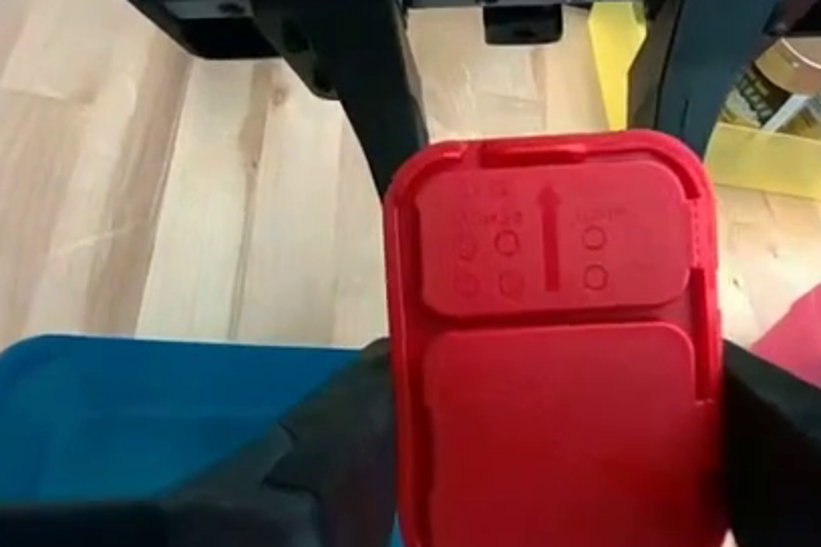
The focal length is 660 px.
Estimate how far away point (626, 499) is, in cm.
9.2
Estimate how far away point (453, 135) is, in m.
0.442
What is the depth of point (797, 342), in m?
0.388
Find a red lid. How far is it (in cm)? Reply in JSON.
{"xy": [554, 356], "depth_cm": 9.2}
